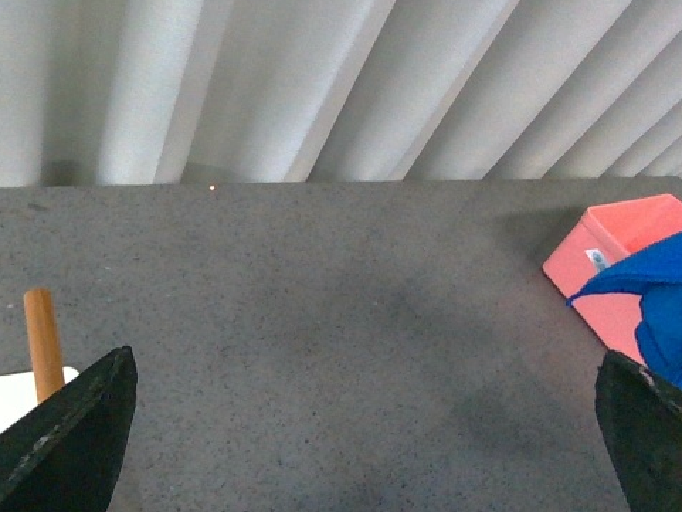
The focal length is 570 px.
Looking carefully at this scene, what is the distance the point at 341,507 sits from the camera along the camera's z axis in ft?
1.371

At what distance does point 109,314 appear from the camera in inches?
17.45

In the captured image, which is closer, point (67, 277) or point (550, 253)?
point (67, 277)

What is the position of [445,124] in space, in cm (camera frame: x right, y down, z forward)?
(13.7, -17.3, 74.9)

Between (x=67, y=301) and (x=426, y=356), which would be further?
(x=426, y=356)

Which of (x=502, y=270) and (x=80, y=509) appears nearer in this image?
(x=80, y=509)

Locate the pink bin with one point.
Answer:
(613, 251)

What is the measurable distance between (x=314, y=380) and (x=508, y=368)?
23.0cm

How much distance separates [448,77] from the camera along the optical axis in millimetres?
622

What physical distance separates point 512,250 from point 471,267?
0.102 m

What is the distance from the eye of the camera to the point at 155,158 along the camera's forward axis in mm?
531

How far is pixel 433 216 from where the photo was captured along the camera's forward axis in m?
0.743

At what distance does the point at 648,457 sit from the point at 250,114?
538 mm

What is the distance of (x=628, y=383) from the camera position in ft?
0.307

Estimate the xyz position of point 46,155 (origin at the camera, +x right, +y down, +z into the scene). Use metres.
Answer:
(-0.268, -0.091, 0.496)

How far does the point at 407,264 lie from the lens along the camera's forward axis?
2.136 feet

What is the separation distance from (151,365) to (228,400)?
0.217 ft

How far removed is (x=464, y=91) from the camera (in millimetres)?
719
